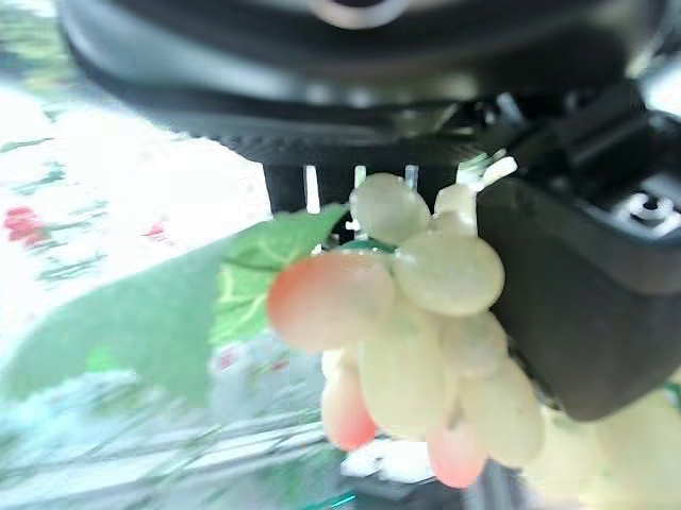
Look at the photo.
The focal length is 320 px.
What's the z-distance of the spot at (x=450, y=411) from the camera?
roughly 7.8 cm
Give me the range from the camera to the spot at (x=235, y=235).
roughly 7.4 cm
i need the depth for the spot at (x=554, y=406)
roughly 7.3 cm
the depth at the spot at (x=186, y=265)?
roughly 7.1 cm
